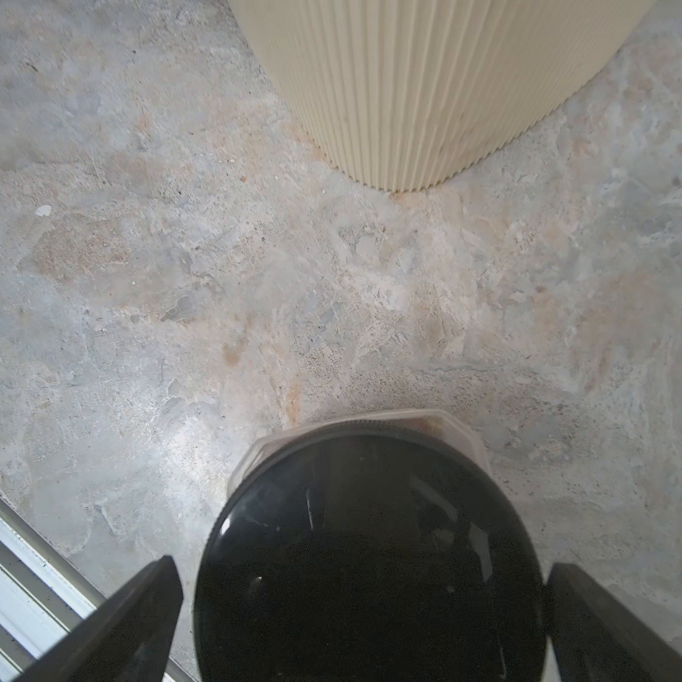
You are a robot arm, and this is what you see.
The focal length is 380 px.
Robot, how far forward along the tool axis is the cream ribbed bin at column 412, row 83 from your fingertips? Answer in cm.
The cream ribbed bin at column 412, row 83: 10 centimetres.
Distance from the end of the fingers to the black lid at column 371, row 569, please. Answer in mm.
That's about 5 millimetres.
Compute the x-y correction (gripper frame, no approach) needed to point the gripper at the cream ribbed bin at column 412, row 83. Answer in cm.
Go 2 centimetres right and 11 centimetres up.
